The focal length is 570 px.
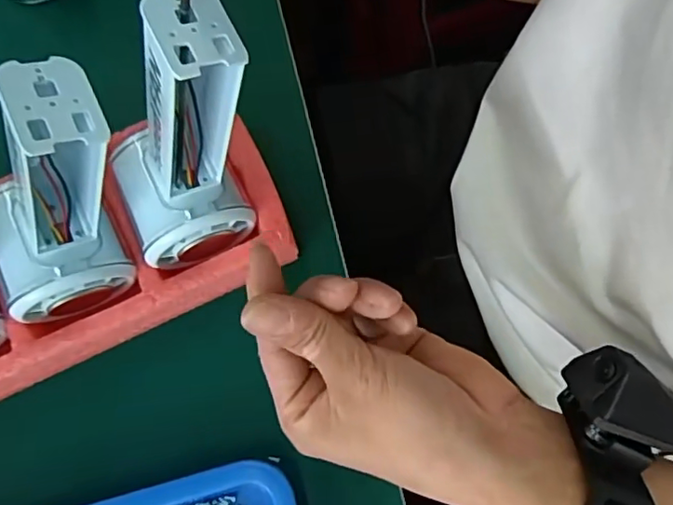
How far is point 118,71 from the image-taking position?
43.8 centimetres

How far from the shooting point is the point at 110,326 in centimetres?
28.1

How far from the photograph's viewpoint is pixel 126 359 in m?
0.346

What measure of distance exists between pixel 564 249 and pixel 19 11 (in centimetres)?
37.3

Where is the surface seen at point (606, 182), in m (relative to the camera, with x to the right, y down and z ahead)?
(0.134, -0.035, 0.279)

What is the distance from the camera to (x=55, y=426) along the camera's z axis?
33.0 cm

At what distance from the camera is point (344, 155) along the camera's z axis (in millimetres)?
434

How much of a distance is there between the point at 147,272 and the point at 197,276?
2.5 cm

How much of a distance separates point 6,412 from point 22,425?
0.013 m

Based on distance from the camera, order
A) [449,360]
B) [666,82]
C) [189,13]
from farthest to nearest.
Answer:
1. [449,360]
2. [666,82]
3. [189,13]

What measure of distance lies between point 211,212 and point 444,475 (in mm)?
153

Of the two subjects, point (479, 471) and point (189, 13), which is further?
point (479, 471)

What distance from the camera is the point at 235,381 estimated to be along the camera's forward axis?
34.7 centimetres

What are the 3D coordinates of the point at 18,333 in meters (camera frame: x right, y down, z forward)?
(-0.150, 0.038, 0.279)

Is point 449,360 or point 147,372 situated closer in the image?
point 449,360

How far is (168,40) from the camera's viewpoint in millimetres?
185

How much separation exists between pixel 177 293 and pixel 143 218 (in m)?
0.040

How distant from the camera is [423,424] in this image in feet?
0.734

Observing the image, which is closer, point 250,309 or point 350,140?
point 250,309

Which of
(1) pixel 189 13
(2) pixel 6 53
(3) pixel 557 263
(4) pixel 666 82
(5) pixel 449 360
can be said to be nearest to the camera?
(1) pixel 189 13

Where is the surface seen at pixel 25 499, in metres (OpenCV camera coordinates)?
(-0.165, 0.131, 0.313)

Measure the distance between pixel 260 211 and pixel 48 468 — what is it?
183mm

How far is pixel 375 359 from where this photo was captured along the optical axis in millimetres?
236
